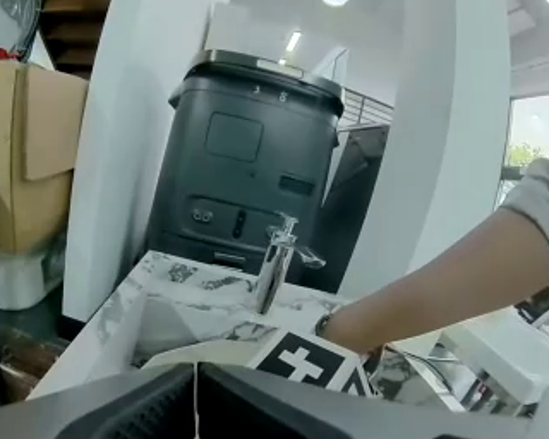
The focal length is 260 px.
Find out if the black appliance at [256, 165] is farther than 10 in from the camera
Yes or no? Yes
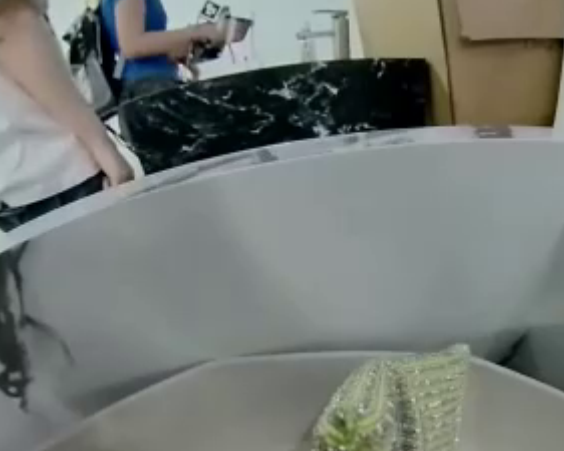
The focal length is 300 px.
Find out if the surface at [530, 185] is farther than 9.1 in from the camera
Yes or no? No
